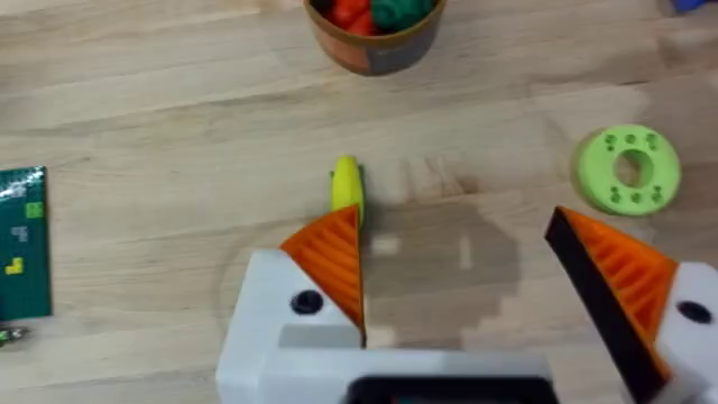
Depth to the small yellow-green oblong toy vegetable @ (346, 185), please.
The camera is 39.8cm from the small yellow-green oblong toy vegetable @ (346, 185).
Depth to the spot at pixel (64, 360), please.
The camera is 43.0cm from the spot at pixel (64, 360).
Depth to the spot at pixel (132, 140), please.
The camera is 44.7cm from the spot at pixel (132, 140).
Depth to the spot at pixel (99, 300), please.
The camera is 43.3cm from the spot at pixel (99, 300).
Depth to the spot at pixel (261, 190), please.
The camera is 43.3cm from the spot at pixel (261, 190).
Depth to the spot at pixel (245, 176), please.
The camera is 43.6cm from the spot at pixel (245, 176).
